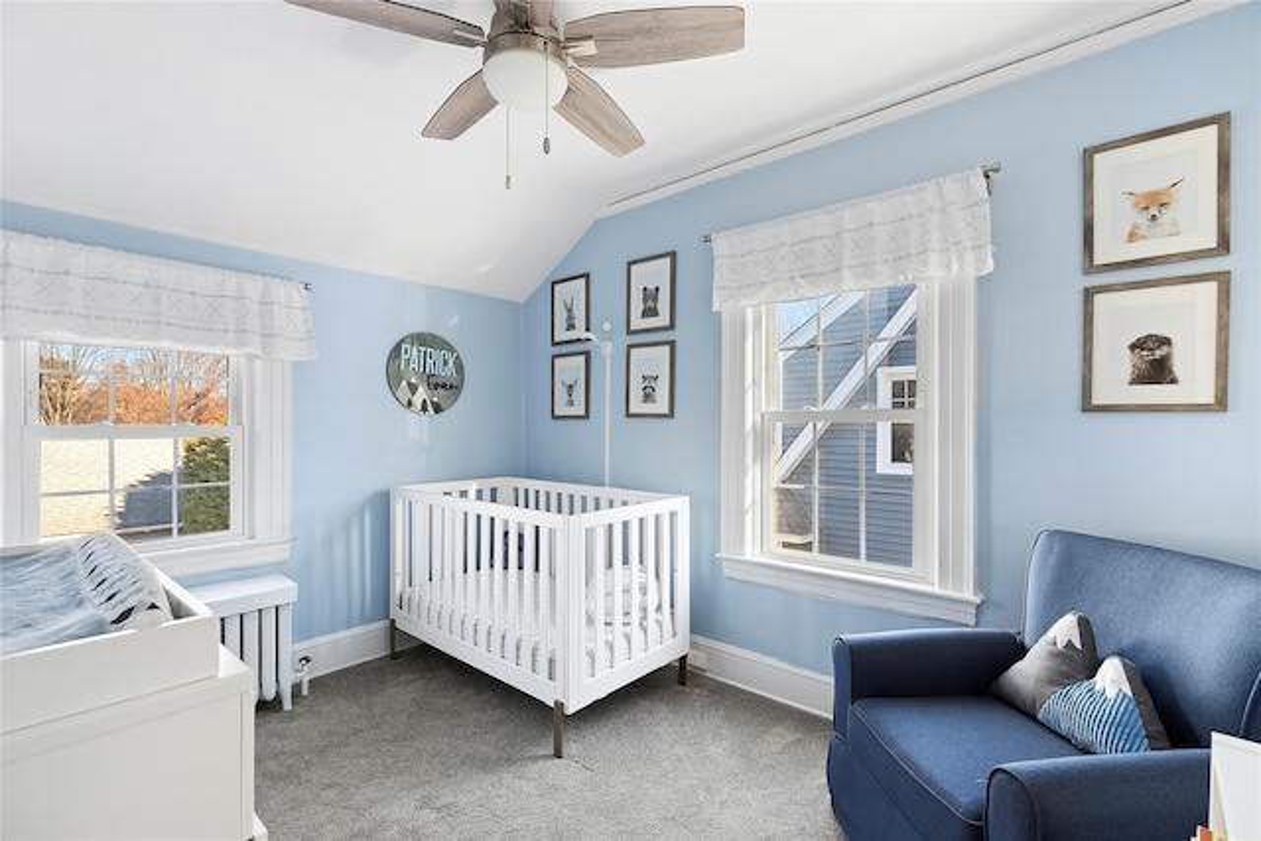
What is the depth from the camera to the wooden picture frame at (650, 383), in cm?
311.1
